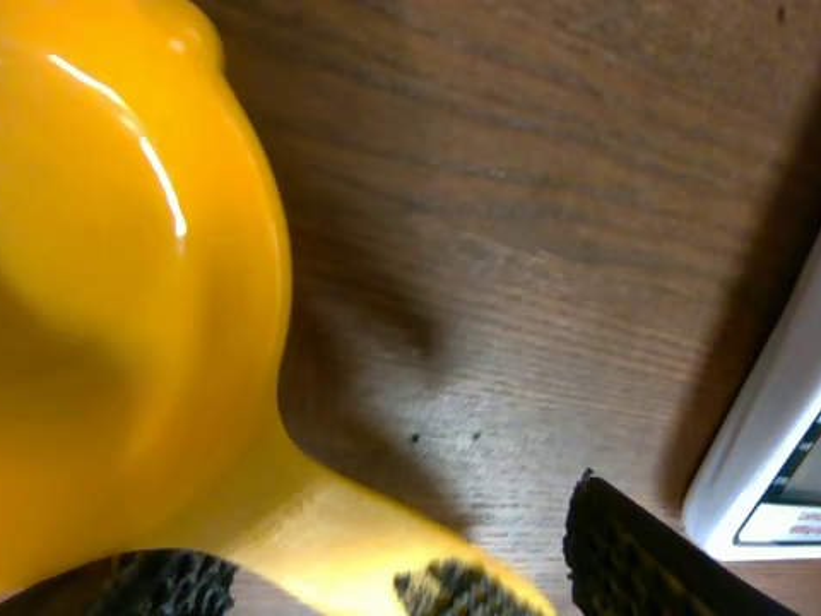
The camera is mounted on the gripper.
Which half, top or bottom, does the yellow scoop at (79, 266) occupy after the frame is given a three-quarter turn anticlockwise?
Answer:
top
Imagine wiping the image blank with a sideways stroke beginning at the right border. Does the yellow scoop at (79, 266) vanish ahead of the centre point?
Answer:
no
